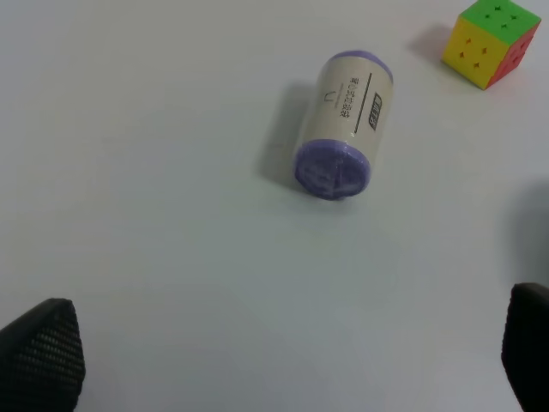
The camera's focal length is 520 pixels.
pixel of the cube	(490, 40)
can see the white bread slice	Nope
